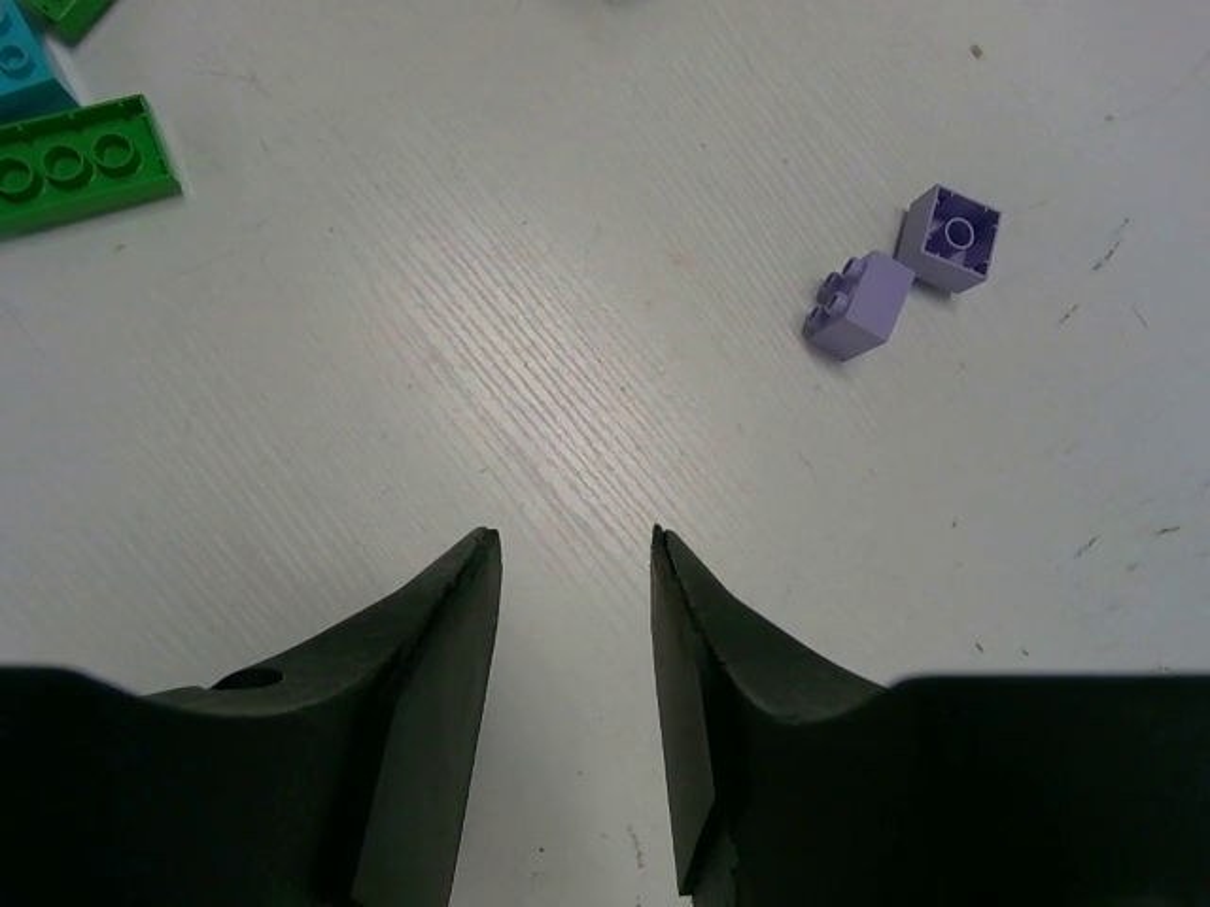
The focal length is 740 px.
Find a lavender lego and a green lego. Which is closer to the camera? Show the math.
Lavender lego: pixel (859, 301), depth ≈ 27.7 cm
Green lego: pixel (86, 161), depth ≈ 25.0 cm
Compare the depths: 25.0 < 27.7
Closer: green lego
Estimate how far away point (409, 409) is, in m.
0.272
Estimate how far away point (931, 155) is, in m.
0.326
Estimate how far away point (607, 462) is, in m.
0.284
